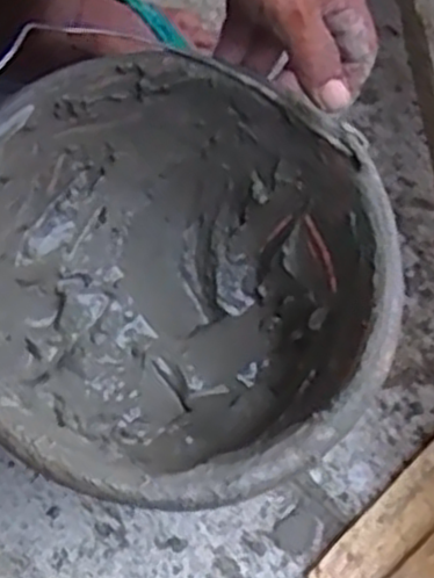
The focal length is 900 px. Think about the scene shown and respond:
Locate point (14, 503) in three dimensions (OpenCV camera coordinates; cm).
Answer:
(-12.4, 13.1, 54.7)

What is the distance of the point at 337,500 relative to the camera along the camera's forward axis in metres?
0.568

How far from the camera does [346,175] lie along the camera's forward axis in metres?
0.485

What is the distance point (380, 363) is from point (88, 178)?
0.722ft

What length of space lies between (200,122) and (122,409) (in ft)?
0.577

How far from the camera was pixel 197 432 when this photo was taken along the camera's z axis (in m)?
0.543

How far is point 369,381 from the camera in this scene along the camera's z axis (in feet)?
1.402

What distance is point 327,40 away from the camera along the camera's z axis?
462mm

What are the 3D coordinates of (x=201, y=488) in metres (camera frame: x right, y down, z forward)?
(-0.007, 0.089, 0.405)

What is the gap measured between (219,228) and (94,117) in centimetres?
11.5

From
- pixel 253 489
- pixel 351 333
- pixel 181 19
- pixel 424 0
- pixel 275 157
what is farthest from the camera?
pixel 181 19

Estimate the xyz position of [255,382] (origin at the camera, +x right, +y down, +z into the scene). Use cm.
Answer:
(2.4, 5.7, 55.9)

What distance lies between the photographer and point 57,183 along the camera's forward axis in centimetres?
53.7

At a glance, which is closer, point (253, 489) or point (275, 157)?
point (253, 489)

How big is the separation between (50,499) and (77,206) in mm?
180

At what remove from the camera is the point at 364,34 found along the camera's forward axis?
19.26 inches

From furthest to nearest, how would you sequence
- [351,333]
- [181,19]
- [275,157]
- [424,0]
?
[181,19] > [424,0] > [275,157] > [351,333]

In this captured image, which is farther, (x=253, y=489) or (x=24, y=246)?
(x=24, y=246)

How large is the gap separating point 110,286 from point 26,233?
6.3 cm

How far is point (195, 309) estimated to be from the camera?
60.0 cm

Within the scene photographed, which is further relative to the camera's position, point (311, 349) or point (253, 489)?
point (311, 349)

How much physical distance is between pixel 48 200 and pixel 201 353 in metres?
0.135

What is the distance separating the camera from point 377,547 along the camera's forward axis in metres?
0.546
